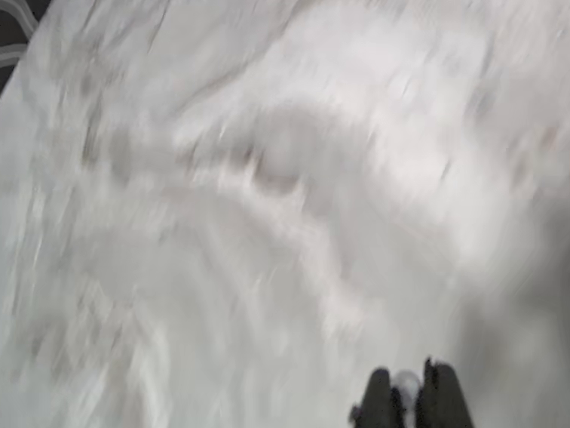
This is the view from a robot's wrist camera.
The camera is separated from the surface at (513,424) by 11.7 centimeters.
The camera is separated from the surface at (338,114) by 18.8 centimeters.
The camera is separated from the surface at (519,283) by 12.2 centimeters.
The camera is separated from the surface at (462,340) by 13.1 centimeters.
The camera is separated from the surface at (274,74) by 22.4 centimeters.
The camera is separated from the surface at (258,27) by 24.6 centimeters.
